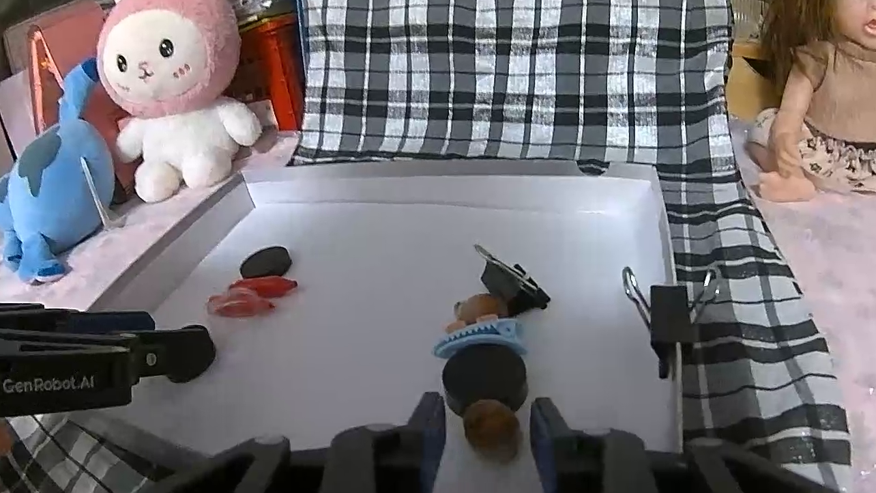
**Question:** Suppose the picture is spun 180°: on which side of the brown wooden bead at (492, 429) does the long-haired doll land, left or right? Return JSON.
**Answer:** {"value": "left"}

**Question:** Suppose the camera faces due south. Is the brown wooden bead at (492, 429) on the west or east side of the long-haired doll? Return JSON.
**Answer:** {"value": "east"}

